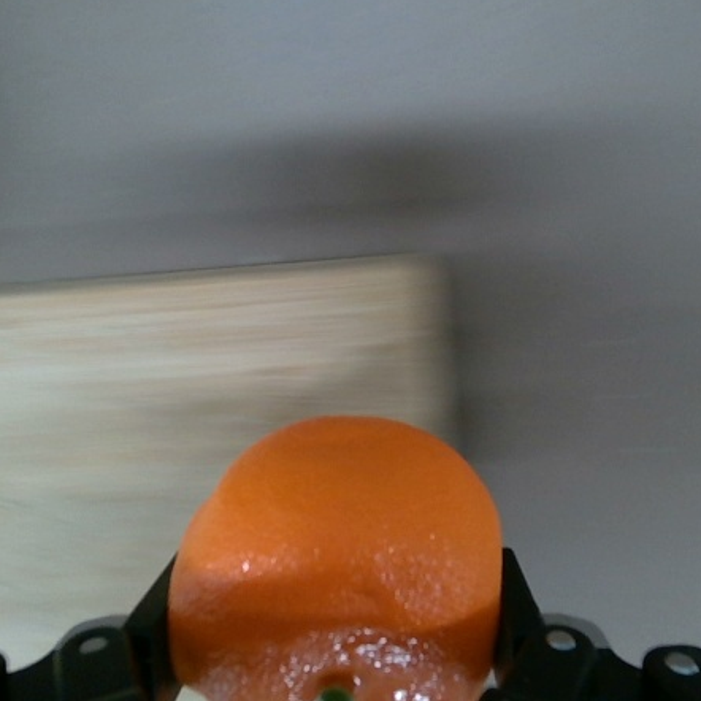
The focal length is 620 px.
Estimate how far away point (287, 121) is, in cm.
20.6
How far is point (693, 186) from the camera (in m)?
0.215
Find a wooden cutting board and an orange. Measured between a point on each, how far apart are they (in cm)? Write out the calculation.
Wooden cutting board: pixel (56, 424), depth ≈ 23.6 cm
Orange: pixel (338, 571), depth ≈ 11.1 cm
Gap in the image plane ≈ 11.9 cm
Depth gap = 23.6 − 11.1 = 12.5 cm
Straight-line distance = √(gap in the image plane² + depth gap²) = √(11.9² + 12.5²) = 17.3 cm
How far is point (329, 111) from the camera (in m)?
0.205
